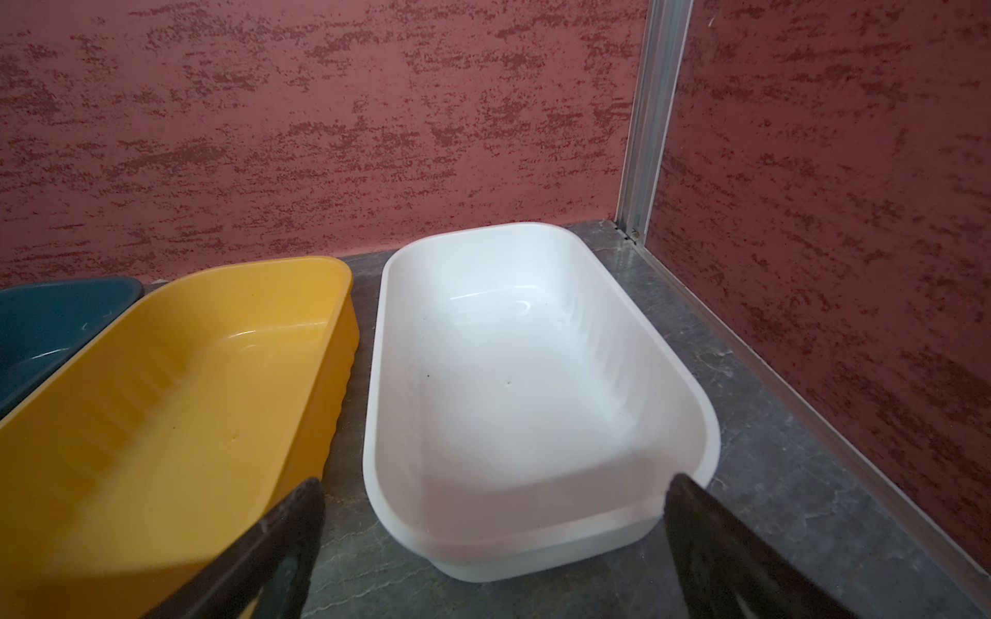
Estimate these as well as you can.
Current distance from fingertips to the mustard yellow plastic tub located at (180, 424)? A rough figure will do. 10 inches
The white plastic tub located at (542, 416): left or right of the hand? Right
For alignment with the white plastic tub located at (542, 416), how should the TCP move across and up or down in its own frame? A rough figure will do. 1 inch right, then 3 inches down
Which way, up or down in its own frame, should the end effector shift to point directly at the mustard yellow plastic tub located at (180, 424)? Down
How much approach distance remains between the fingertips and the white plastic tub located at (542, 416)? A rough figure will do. 5 inches
